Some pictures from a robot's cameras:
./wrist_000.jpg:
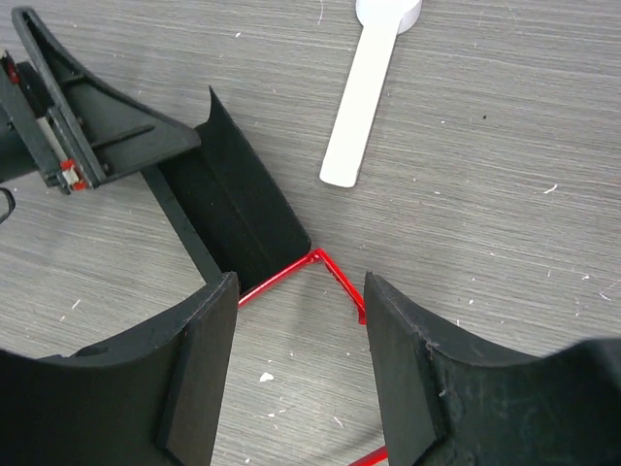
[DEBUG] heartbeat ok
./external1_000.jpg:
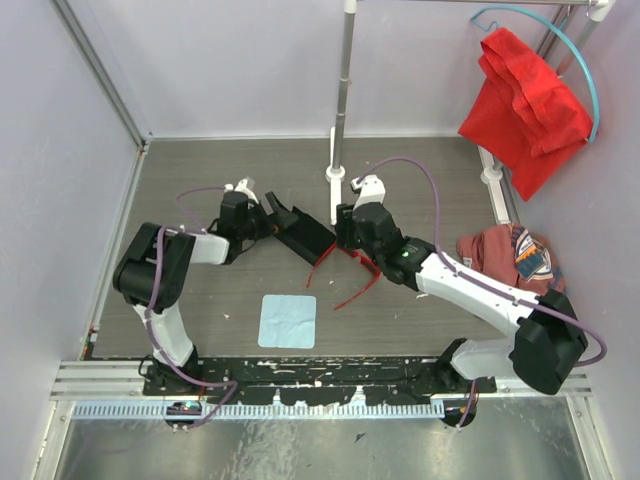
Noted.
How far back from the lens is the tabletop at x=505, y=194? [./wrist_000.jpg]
The tabletop at x=505, y=194 sits about 12.0 inches away.
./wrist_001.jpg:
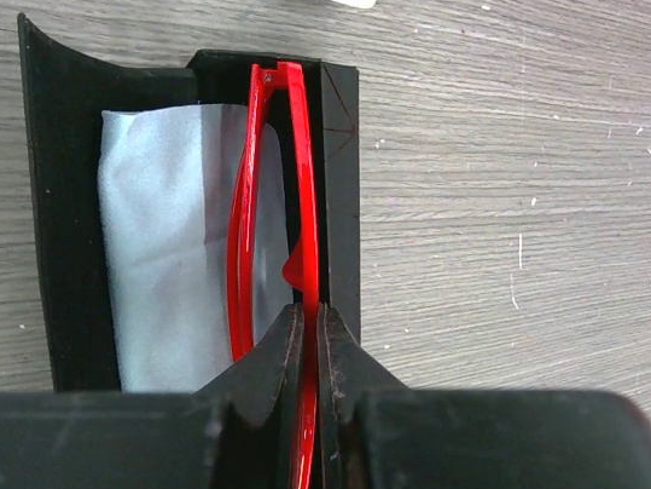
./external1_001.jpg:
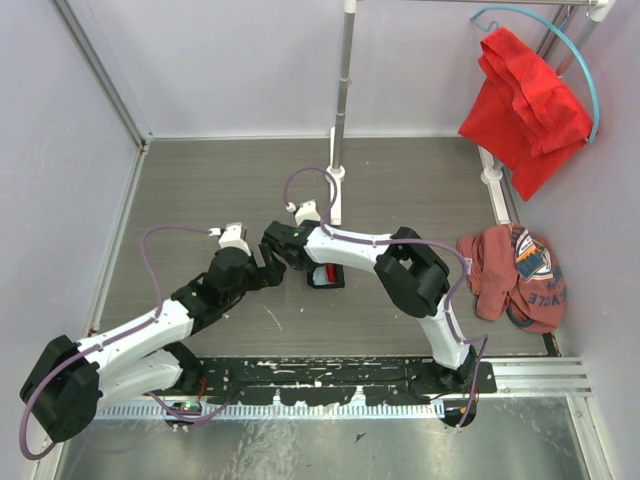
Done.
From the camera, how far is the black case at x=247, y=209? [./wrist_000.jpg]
The camera is 12.9 inches from the black case at x=247, y=209.
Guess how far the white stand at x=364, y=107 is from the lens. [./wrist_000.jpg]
Roughly 12.4 inches.
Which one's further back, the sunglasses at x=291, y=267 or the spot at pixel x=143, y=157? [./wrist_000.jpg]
The sunglasses at x=291, y=267, I'd say.
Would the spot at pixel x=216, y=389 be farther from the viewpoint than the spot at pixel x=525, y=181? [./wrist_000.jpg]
no
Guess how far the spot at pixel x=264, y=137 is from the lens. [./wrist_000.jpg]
Maybe 13.6 inches.
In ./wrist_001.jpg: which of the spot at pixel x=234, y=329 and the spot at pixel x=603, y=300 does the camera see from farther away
The farther one is the spot at pixel x=603, y=300.
